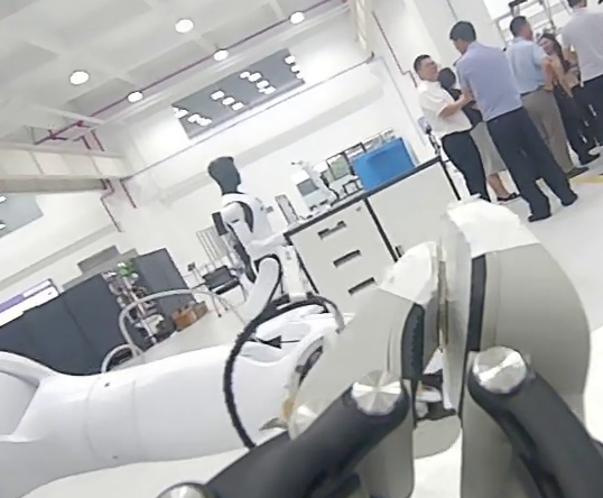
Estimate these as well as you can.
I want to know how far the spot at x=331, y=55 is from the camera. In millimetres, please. The spot at x=331, y=55 sits about 6039 millimetres away.
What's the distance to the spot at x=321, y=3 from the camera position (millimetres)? That's 6094 millimetres.
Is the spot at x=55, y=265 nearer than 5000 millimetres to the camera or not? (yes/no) No.
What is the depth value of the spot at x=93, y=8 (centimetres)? About 509.1 centimetres.
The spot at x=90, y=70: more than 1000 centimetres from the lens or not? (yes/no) No.
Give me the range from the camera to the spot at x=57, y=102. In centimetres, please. It's 636.7 centimetres away.
